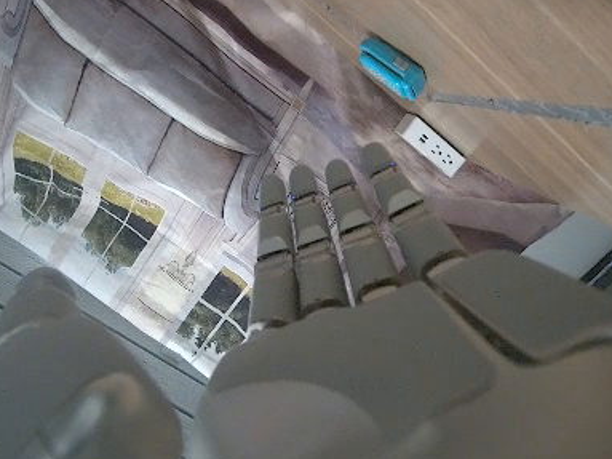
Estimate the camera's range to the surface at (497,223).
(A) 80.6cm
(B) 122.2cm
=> A
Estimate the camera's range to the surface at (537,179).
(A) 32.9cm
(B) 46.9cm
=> B
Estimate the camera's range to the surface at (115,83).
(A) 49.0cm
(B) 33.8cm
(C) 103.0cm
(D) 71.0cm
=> D
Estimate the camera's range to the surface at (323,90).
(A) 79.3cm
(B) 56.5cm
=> A
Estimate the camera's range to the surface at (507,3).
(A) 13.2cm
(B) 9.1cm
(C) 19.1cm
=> C
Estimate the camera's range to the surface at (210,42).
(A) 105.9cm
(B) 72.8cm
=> B
